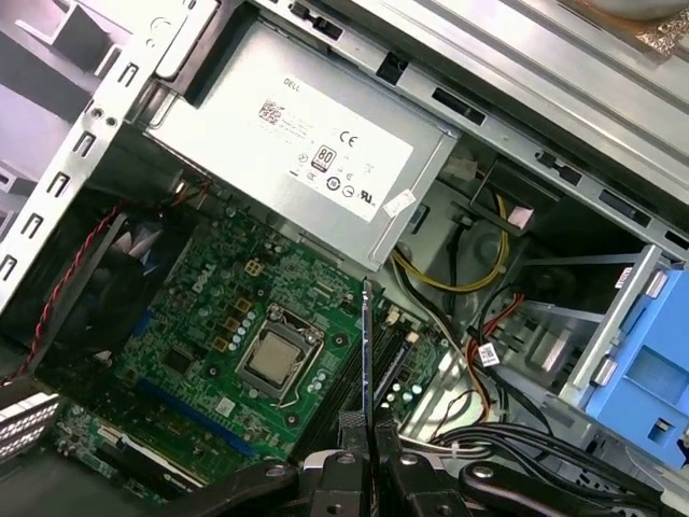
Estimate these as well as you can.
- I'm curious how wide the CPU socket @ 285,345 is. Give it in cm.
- 4.7 cm
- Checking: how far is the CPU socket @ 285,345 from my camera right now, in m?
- 0.342 m
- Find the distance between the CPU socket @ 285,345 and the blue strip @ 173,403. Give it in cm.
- 9.9 cm
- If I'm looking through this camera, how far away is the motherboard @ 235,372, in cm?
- 34.6 cm
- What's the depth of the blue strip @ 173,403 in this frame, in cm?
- 33.7 cm
